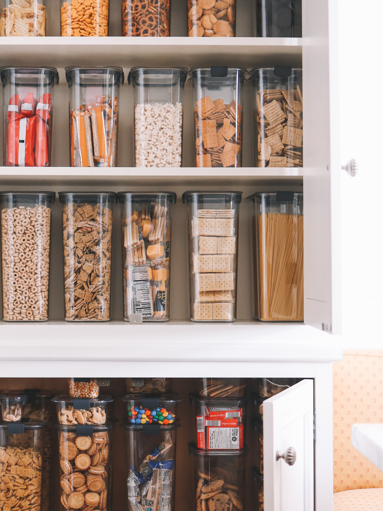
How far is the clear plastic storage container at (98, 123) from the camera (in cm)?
177.0
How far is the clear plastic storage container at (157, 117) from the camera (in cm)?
175.9
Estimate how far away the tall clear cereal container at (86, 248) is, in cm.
177.7
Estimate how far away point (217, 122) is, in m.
1.76
